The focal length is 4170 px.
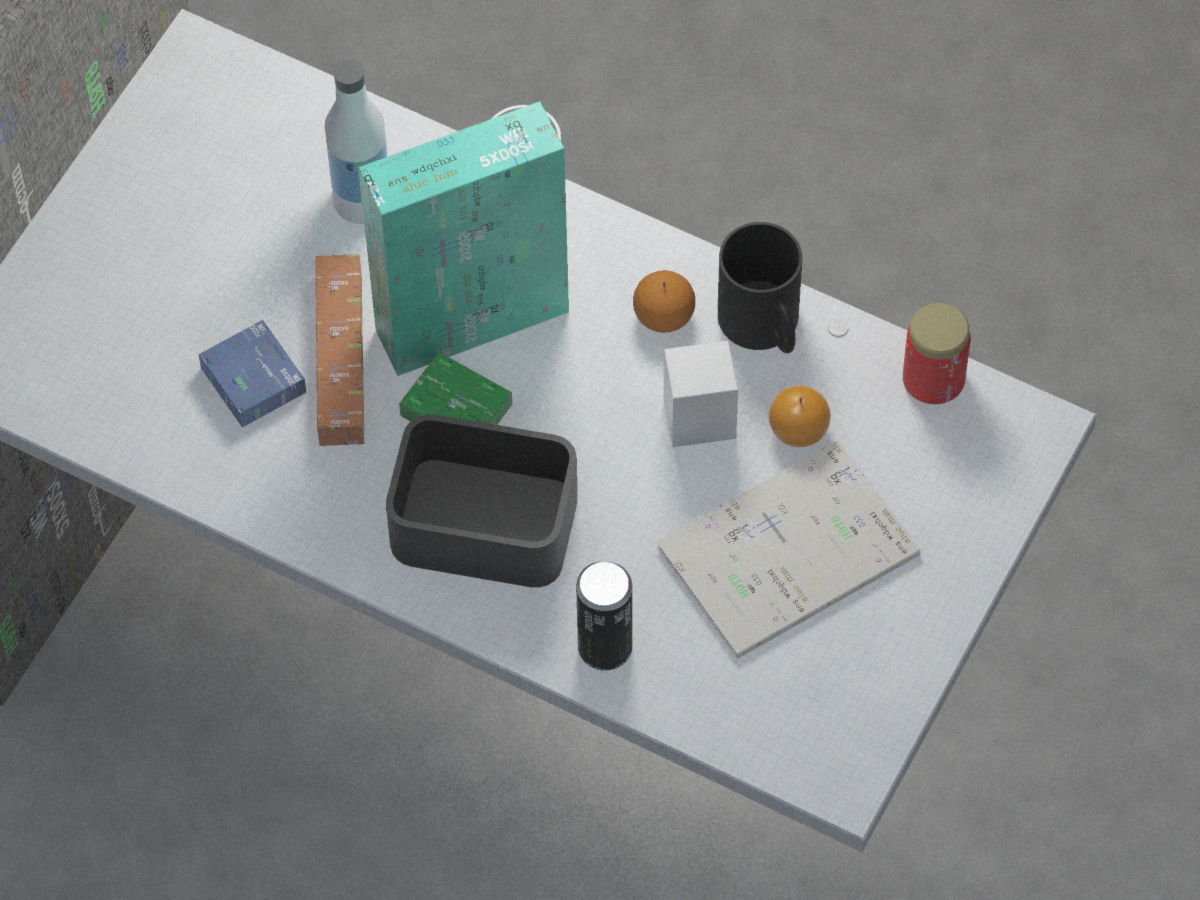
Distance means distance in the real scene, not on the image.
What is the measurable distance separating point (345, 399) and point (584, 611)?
0.373 metres

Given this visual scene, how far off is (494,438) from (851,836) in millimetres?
525

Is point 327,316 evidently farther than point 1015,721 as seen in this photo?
No

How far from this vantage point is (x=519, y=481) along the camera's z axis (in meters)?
4.119

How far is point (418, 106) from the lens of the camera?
520.1cm

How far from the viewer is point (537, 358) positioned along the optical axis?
4.192 m

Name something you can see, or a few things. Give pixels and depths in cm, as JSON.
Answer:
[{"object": "box", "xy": [700, 393], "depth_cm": 405.8}]

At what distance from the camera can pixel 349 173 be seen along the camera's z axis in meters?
4.192

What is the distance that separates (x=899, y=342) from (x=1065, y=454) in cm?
20.6

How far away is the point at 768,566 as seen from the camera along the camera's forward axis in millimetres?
4062

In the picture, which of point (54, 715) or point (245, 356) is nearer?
point (245, 356)

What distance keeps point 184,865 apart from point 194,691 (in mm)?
218

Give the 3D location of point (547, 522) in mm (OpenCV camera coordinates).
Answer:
(-52, 71, 4096)

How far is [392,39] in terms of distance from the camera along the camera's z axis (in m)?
5.252

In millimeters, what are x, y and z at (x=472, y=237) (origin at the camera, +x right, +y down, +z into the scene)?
(-123, -205, 4022)

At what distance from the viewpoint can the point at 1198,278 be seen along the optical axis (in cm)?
506.8

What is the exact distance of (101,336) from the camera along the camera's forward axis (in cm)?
420.9

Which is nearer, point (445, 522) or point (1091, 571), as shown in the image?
point (445, 522)
